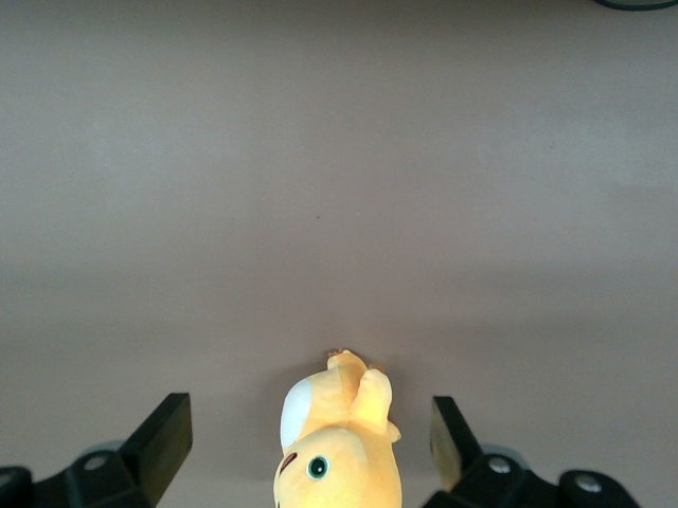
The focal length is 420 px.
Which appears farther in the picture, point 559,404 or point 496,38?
point 559,404

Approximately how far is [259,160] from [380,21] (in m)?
0.223

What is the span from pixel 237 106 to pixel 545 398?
55.3 cm

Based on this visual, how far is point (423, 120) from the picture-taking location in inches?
20.56

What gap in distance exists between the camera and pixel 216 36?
51.2 centimetres

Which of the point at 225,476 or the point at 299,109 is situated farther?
the point at 225,476

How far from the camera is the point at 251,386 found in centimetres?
56.7

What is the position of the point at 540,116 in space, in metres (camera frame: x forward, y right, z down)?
(0.522, 0.241, -0.166)

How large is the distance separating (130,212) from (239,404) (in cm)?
29.2

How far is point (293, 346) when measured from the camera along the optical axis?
1.829ft

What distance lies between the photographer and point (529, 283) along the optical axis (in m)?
0.543

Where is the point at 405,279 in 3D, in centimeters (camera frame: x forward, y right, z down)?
(54.4, 7.7, 3.7)

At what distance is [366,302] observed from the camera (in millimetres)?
548

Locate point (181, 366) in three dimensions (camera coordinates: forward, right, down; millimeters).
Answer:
(566, -220, 156)

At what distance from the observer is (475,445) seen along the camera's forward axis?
0.113m

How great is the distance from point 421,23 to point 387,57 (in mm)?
56

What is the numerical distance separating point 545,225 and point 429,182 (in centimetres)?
15.7

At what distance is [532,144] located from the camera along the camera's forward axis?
52.5cm

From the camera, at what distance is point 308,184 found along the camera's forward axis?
0.532m

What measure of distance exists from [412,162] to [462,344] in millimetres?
247

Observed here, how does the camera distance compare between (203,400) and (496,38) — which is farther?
(203,400)
